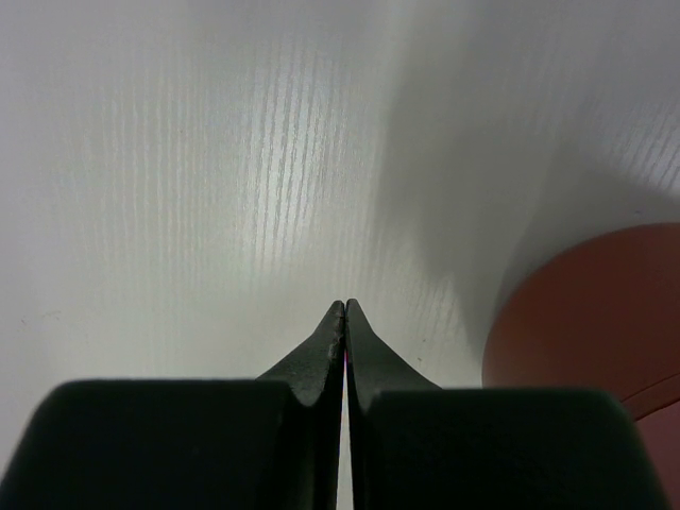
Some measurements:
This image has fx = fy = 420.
For the surface at x=109, y=147 and the surface at x=553, y=471, whose distance to the camera is larger? Reply in plain English. It would be the surface at x=109, y=147.
Tell me the distance from the camera to the surface at x=628, y=209. Report lengths in centimeters. Reply in plain English. Estimated at 17.7 centimetres.
Give the depth of the surface at x=528, y=204 relative to the camera. Report lengths in centimeters. Reply in plain English. Estimated at 18.0 centimetres.
How much distance separates the camera from the surface at x=423, y=143? Report lengths in centimeters. Reply in plain English. 17.3 centimetres.
Camera-to-surface at x=4, y=101 range? Report lengths in centimeters. Reply in plain English. The surface at x=4, y=101 sits about 18.1 centimetres away.
